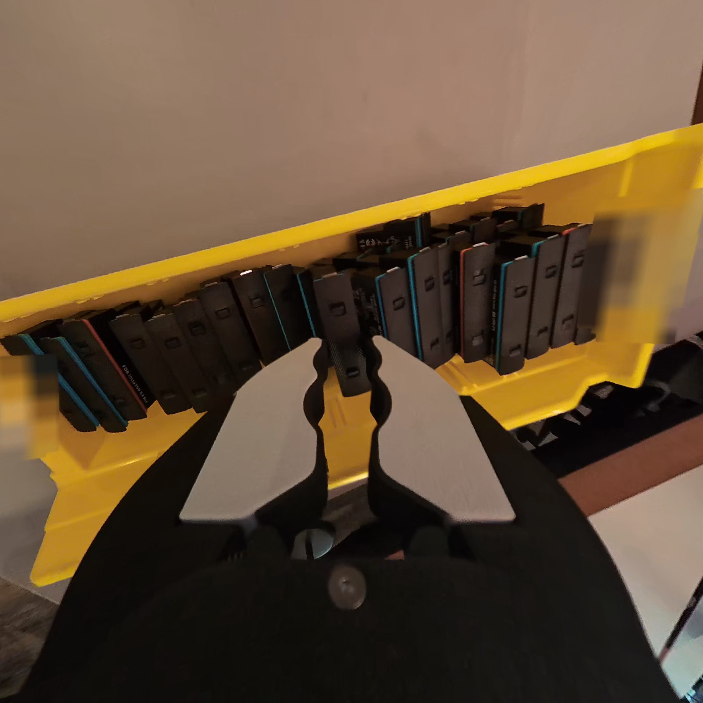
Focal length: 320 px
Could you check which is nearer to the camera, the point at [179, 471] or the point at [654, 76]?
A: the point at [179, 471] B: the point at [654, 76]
A
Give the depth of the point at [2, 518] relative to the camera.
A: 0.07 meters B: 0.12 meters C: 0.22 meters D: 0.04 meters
C
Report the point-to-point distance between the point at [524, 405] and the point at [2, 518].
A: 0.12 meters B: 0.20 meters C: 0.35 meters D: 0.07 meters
C
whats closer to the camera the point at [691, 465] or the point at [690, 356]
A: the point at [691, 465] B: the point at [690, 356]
A
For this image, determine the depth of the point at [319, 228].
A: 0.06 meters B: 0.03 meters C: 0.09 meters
C
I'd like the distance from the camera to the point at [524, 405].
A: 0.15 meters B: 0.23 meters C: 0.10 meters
A
